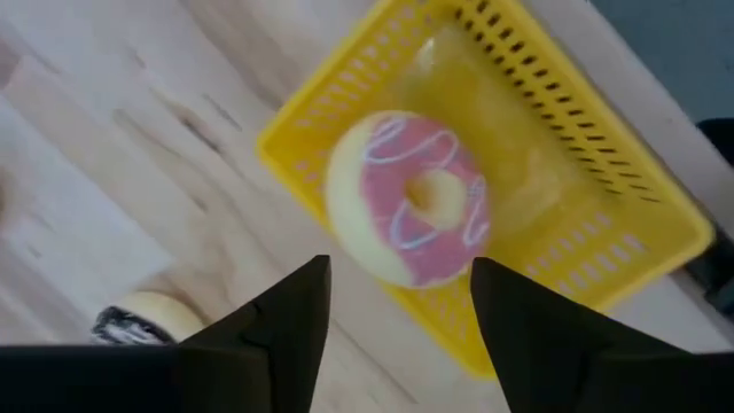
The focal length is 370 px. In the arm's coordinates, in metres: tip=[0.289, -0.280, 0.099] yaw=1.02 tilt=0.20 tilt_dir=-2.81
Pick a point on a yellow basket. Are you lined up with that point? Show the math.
Yellow basket: at (574, 196)
Spot straight below the gripper: (409, 232)
Gap right in the image ≈ 0.083 m
Gap up in the image ≈ 0.005 m
Image right, in the arm's axes = (cos(yaw), sin(yaw)) = (cos(1.02), sin(1.02)) = (0.523, 0.852)
Image up, in the arm's axes = (-sin(yaw), cos(yaw)) = (-0.852, 0.523)
Move = gap right · image right + gap up · image up = 0.083 · (0.523, 0.852) + 0.005 · (-0.852, 0.523) = (0.039, 0.073) m
Target = tip + move = (0.289, -0.280) + (0.039, 0.073) = (0.328, -0.207) m
Distance to move = √(0.039² + 0.073²) = 0.083 m
Lined up (within 0.02 m)? 0.083 ≥ 0.02, so no
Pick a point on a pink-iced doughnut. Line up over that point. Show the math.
Pink-iced doughnut: at (410, 211)
Spot straight below the gripper: (409, 232)
Gap right in the image ≈ 0.000 m
Gap up in the image ≈ 0.008 m
Image right, in the arm's axes = (cos(yaw), sin(yaw)) = (cos(1.02), sin(1.02)) = (0.523, 0.852)
Image up, in the arm's axes = (-sin(yaw), cos(yaw)) = (-0.852, 0.523)
Move = gap right · image right + gap up · image up = 0.000 · (0.523, 0.852) + 0.008 · (-0.852, 0.523) = (-0.007, 0.004) m
Target = tip + move = (0.289, -0.280) + (-0.007, 0.004) = (0.282, -0.276) m
Distance to move = √((-0.007)² + 0.004²) = 0.008 m
Already lined up (within 0.02 m)? 0.008 < 0.02, so yes
